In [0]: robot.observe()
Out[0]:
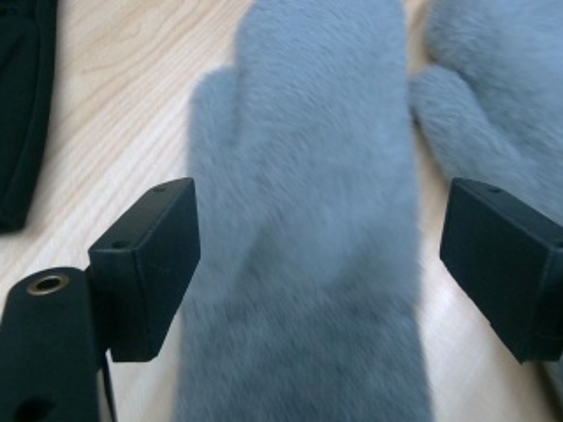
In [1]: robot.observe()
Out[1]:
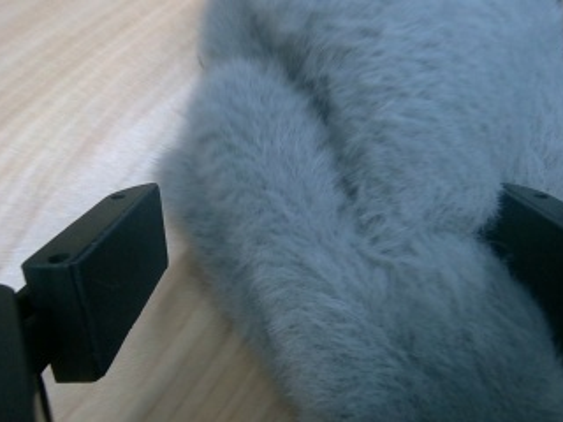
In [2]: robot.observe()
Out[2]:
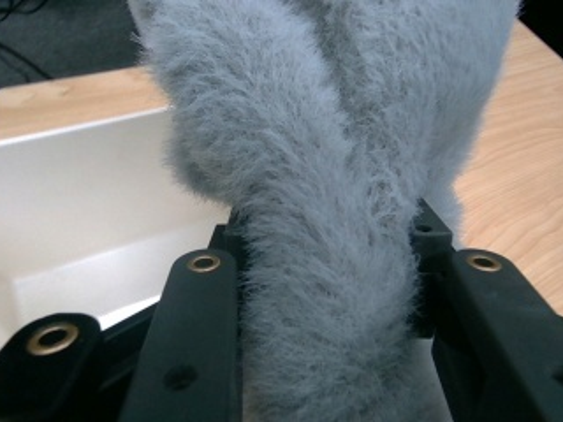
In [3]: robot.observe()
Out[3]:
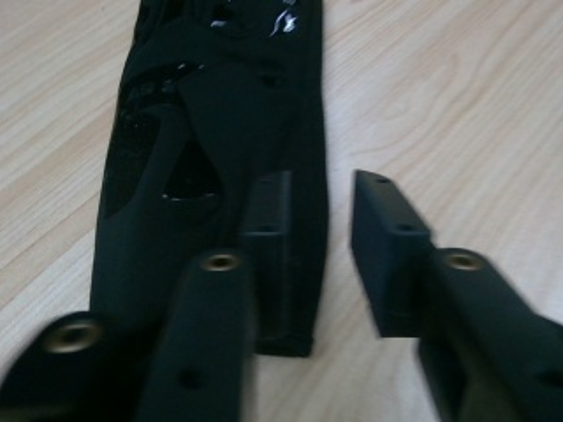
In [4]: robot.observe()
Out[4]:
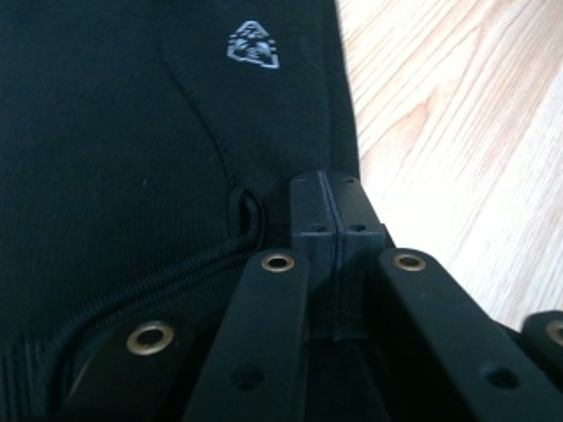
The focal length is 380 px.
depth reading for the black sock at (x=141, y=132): 10.5 cm
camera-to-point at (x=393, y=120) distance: 13.8 cm
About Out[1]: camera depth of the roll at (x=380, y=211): 8.6 cm
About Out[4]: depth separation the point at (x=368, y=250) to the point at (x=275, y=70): 3.6 cm
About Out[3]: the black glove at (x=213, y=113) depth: 16.3 cm
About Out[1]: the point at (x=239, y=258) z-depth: 9.2 cm
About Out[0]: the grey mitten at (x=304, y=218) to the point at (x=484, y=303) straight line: 8.4 cm
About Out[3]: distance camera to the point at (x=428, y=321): 7.7 cm
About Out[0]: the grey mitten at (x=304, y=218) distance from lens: 15.9 cm
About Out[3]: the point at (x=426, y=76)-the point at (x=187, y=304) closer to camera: The point at (x=187, y=304)
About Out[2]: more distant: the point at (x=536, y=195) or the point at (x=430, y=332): The point at (x=536, y=195)
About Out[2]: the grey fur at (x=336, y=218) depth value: 8.2 cm
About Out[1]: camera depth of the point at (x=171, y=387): 10.3 cm
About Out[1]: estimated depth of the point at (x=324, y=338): 8.1 cm
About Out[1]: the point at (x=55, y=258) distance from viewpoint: 6.4 cm
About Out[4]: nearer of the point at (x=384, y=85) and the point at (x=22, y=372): The point at (x=22, y=372)
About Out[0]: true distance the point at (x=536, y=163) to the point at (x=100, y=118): 18.7 cm
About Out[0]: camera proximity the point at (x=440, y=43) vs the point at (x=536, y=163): The point at (x=536, y=163)
